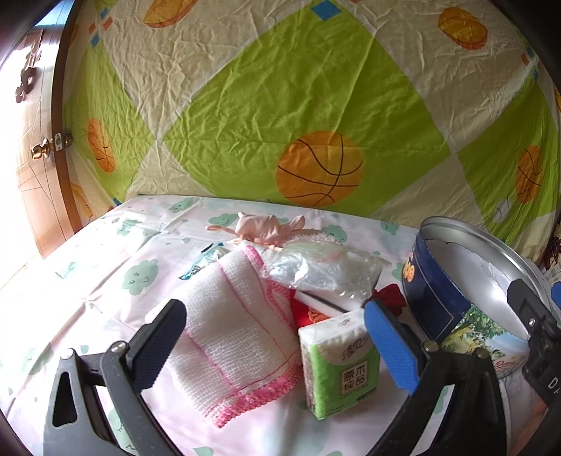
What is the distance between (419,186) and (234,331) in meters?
0.40

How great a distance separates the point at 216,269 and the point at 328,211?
303mm

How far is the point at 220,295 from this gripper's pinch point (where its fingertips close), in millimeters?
39

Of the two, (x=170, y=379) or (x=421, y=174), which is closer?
(x=170, y=379)

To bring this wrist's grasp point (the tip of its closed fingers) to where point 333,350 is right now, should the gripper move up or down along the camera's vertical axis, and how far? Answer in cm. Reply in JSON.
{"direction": "down", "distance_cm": 2.6}

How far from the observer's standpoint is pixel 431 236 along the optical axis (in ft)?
0.96

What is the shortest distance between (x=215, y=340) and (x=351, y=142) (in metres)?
0.33

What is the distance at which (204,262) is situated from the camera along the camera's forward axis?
21.6 centimetres

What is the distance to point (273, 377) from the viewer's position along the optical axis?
119mm

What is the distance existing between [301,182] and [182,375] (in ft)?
1.11

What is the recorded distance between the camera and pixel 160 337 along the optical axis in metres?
0.08

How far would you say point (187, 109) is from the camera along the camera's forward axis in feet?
1.02

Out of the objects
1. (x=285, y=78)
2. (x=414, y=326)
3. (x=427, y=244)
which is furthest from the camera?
(x=427, y=244)

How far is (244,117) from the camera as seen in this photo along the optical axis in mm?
309

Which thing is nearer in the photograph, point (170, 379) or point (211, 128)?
point (170, 379)

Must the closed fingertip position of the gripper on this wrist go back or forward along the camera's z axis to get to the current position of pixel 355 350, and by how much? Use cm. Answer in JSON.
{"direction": "back", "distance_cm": 2.4}

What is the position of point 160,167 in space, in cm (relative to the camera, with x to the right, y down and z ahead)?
(-24.6, -15.7, 39.7)

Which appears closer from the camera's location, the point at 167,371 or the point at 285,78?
the point at 167,371

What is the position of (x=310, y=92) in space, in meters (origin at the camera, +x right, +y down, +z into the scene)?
(0.056, -0.224, 0.268)

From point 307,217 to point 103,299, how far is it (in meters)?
0.35

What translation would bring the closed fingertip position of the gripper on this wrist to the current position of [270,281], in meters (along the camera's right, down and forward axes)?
(-0.002, -0.002, 0.038)

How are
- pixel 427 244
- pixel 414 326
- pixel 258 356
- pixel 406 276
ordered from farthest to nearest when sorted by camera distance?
pixel 427 244
pixel 406 276
pixel 414 326
pixel 258 356

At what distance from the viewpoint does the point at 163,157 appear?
0.38 metres

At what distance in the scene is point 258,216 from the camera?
0.831 ft

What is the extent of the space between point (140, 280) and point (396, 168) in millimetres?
425

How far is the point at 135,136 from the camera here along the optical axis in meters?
0.36

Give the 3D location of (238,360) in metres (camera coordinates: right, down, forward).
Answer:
(-0.022, 0.076, 0.118)
